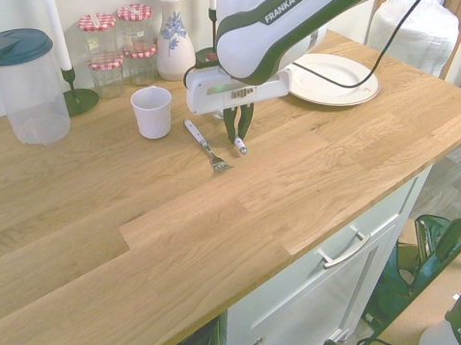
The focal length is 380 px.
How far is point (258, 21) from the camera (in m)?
0.45
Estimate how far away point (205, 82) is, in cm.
64.6
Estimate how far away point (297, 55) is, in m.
0.52
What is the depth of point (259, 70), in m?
0.48
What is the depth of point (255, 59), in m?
0.47
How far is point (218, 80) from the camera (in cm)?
65.2
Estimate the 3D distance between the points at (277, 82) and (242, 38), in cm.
24.5
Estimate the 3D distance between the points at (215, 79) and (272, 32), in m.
0.22
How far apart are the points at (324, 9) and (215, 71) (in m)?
0.28
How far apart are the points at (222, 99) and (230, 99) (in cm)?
1.7
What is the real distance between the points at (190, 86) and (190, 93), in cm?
1.4
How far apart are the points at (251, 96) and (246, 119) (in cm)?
5.7
